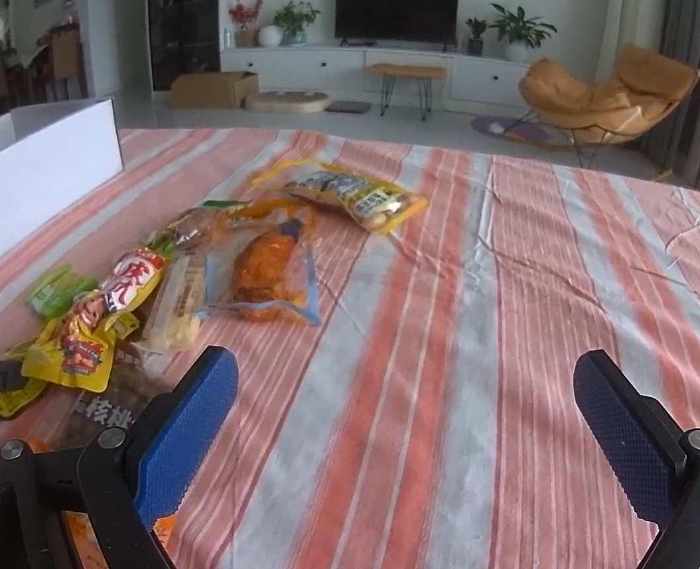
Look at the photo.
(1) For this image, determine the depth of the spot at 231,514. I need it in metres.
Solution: Approximately 0.162 metres.
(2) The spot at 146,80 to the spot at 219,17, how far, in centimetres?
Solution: Approximately 133.4 centimetres.
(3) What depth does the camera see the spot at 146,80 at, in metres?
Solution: Approximately 3.383 metres.
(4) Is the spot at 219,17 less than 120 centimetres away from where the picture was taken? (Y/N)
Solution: N.
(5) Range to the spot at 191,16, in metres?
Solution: Approximately 2.601 metres.
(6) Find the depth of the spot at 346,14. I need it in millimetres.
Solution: Approximately 2431 millimetres.
